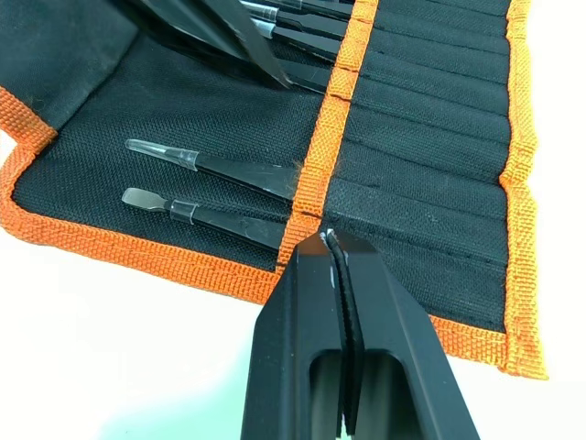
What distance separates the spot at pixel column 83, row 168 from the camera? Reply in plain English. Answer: I'd estimate 11.1 centimetres.
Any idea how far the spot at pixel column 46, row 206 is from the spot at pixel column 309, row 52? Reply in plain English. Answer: Close to 9.9 centimetres.
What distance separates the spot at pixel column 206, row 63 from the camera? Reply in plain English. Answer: Looks like 12.4 centimetres.
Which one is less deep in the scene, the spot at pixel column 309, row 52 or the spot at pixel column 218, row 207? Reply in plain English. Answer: It looks like the spot at pixel column 218, row 207 is nearer.
